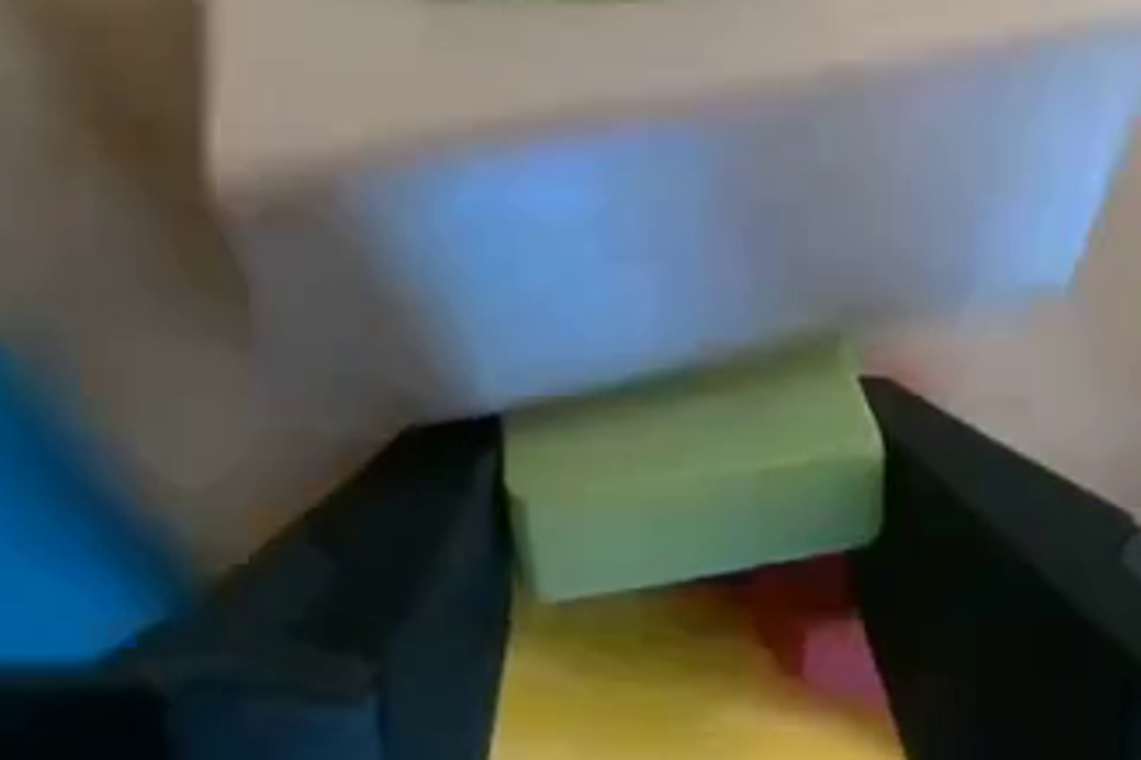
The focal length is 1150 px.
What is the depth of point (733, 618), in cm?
11.6
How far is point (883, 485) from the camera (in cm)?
9.3
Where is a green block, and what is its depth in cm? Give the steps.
Location: (698, 474)
Opposite edges: (509, 511), (876, 437)
Size in the image = √((876 − 509)² + (511 − 437)²) = 374 px
Physical size ≈ 2.9 cm
Depth = focal length × physical size / size in the image = 1150 × 2.9 / 374 = 8.9 cm
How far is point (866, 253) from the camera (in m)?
0.083
